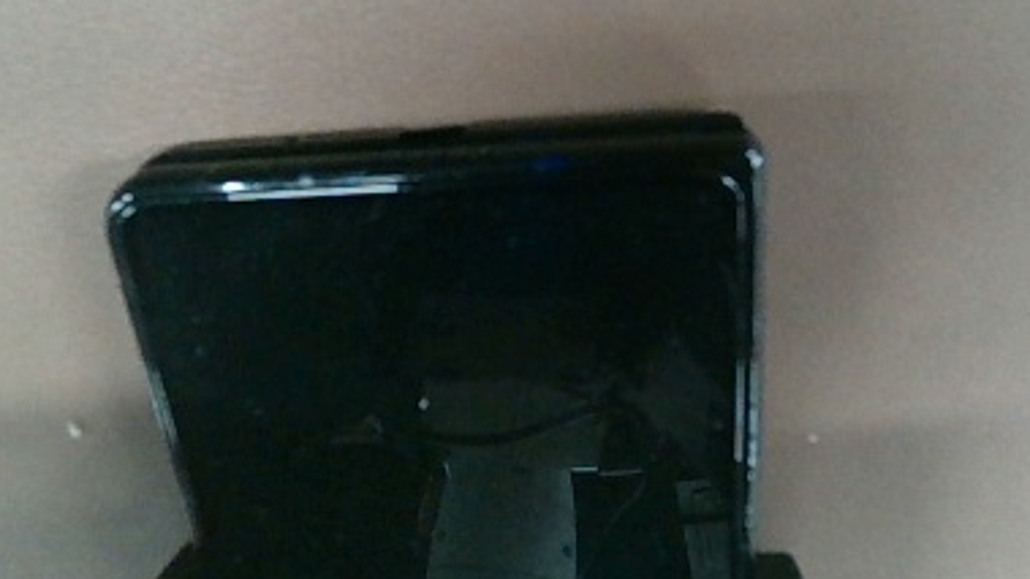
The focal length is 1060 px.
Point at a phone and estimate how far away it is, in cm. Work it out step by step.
Position in the image: (455, 354)
Endpoints: (183, 483), (751, 483)
Apparent size = 751 - 183 = 568 px
True size ≈ 7.0 cm
Distance = focal length × true size / apparent size = 1060 × 7.0 / 568 = 13.1 cm
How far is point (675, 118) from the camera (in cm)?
11.9
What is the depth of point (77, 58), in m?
0.113
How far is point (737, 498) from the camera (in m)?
0.131
